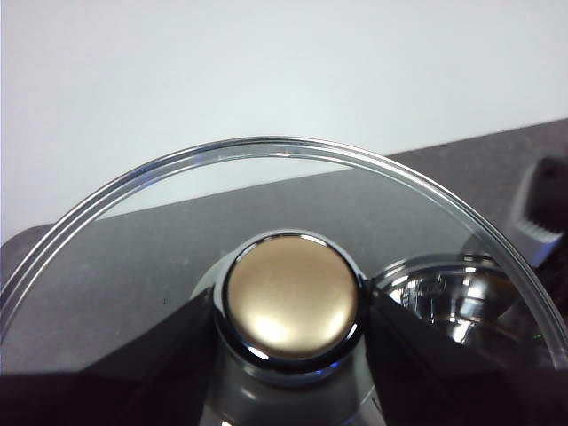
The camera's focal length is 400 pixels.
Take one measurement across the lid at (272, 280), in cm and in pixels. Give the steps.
Actual span: about 20.3 cm
Endpoints: (6, 280), (537, 280)
Span in the image = 537 - 6 = 531 px
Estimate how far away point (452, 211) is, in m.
0.176
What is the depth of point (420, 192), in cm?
18.0
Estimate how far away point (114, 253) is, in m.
0.740
